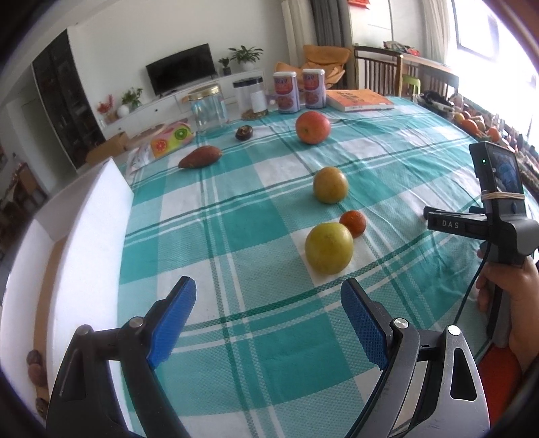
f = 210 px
Q: How far is the yellow-orange fruit at x=330, y=184 away from the yellow-green fruit at x=329, y=248? I need it in cm.
A: 9.8 cm
Q: 3 cm of clearance, enough for the yellow-orange fruit at x=330, y=184? True or false?
A: false
Q: How far into the scene is the brown oblong fruit at x=199, y=157, counting from the camera? I need it in cm.
A: 37.2 cm
Q: What's the distance to the green plaid tablecloth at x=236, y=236 from the camera position? I need it in cm.
A: 26.0 cm
